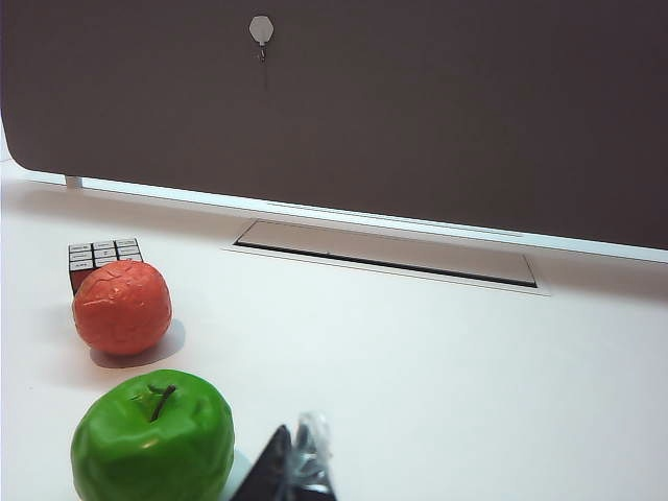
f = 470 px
Q: Looking at this photo, what's the depth of the spot at (282, 37), in centimeters? Don't use digits.
A: Sixty-one centimetres.
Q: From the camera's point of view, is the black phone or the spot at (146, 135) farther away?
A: Not found.
Q: Depth reading at the orange-red fruit, in centimeters? Don't use digits.
A: Thirty-six centimetres.
